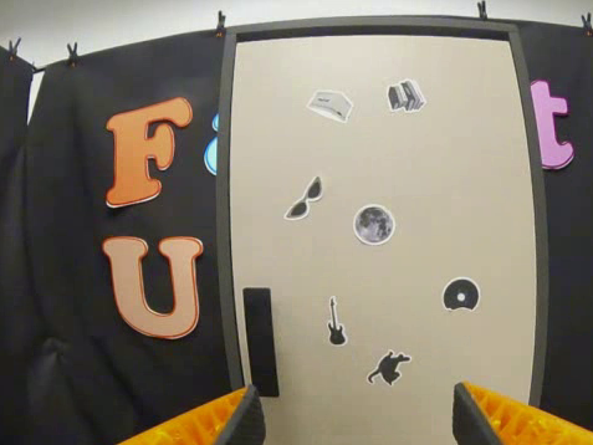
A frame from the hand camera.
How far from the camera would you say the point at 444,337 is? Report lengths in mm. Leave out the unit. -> 414
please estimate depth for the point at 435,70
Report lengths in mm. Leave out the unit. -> 428
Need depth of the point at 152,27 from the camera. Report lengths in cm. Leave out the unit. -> 130.4
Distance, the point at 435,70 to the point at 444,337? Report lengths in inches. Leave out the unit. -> 14.0
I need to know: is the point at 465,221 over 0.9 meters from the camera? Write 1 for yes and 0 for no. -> 0
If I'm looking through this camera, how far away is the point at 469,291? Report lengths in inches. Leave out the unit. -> 16.2
